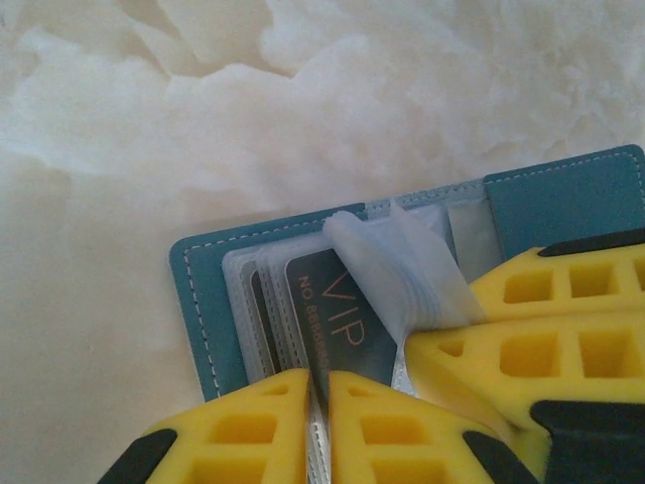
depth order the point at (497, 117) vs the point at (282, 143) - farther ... The point at (497, 117).
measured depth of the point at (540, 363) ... 7.6 cm.
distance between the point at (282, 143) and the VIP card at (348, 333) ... 5.5 cm.
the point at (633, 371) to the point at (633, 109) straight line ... 21.2 cm.
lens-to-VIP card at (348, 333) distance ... 9.6 cm.
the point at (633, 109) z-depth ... 21.1 cm.
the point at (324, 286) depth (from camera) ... 9.5 cm.
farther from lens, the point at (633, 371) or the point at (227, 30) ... The point at (227, 30).
